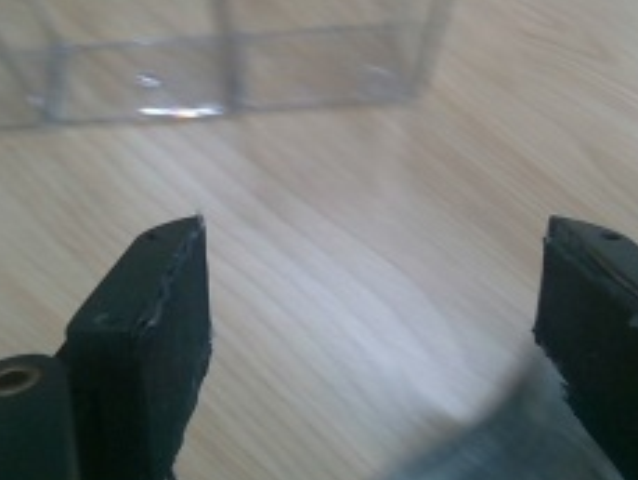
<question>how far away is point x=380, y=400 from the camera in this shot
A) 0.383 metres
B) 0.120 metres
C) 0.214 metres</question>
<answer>C) 0.214 metres</answer>
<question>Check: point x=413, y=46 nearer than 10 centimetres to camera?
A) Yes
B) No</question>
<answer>B) No</answer>
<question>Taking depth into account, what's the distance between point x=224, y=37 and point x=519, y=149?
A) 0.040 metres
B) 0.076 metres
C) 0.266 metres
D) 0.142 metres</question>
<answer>D) 0.142 metres</answer>
